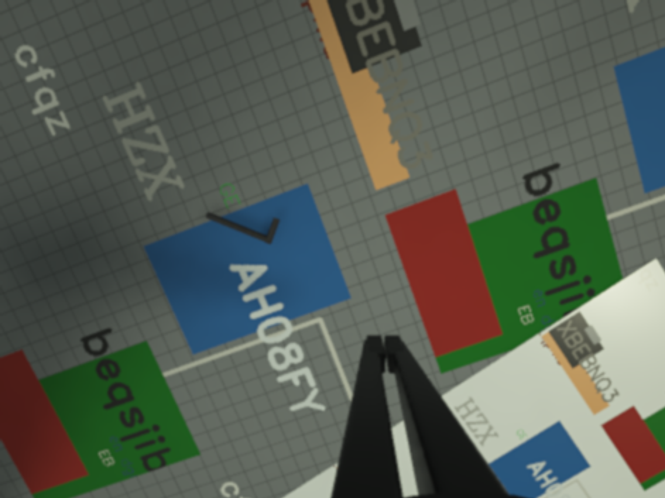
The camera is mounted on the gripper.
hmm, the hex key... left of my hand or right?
From what I can see, left.
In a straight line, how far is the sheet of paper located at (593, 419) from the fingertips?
The sheet of paper is 17.5 cm away.
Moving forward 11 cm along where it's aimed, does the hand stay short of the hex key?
no
